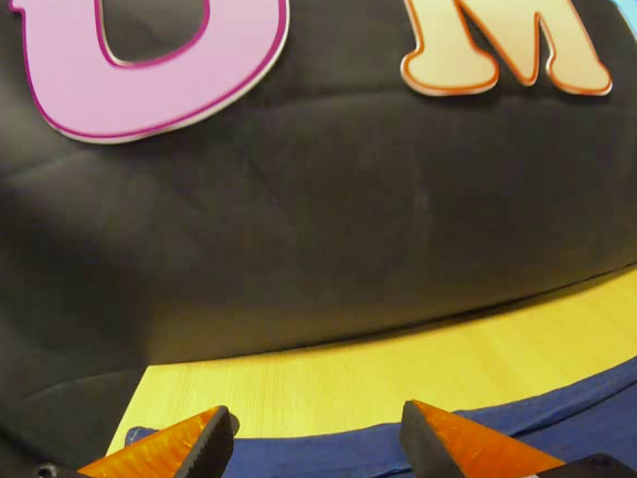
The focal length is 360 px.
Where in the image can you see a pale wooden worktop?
(379, 380)

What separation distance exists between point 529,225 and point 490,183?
0.102 meters

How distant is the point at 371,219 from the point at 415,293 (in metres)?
0.128

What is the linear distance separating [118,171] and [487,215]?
16.04 inches

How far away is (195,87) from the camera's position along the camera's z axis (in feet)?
0.921

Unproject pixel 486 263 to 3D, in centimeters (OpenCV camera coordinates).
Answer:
(21.4, 3.2, 41.3)

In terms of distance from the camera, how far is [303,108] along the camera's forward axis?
306 mm

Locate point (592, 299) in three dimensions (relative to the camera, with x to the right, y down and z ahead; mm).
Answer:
(434, 98, 429)

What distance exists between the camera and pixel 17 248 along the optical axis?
13.02 inches

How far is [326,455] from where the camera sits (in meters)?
0.278

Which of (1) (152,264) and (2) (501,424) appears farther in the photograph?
(1) (152,264)

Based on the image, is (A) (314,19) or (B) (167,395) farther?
(B) (167,395)

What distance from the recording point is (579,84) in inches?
12.38

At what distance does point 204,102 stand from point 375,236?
0.764 feet

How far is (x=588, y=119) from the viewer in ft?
1.155

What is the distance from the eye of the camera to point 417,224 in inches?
14.85

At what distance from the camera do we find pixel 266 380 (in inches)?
15.95

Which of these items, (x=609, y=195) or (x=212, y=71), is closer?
(x=212, y=71)
